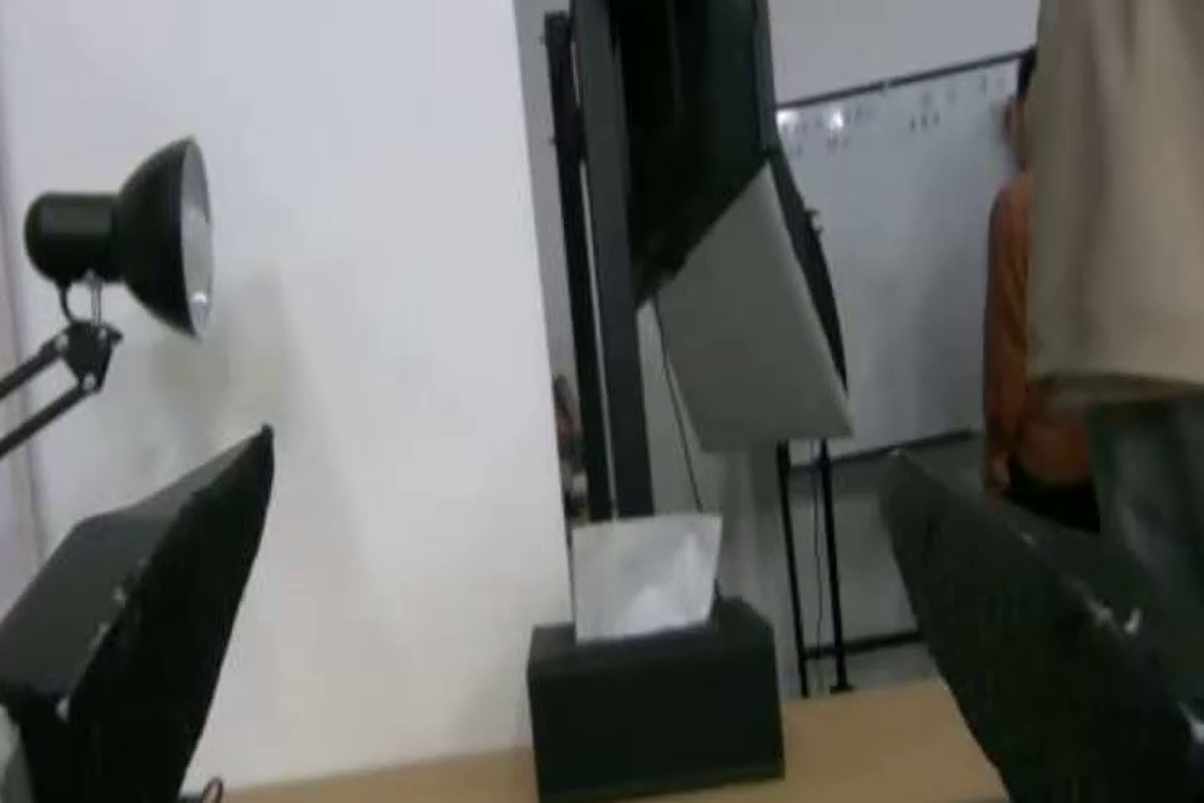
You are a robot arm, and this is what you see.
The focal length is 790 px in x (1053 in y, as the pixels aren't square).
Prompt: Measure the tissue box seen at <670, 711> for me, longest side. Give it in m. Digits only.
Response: 0.198

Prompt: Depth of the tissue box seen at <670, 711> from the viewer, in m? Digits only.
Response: 0.638

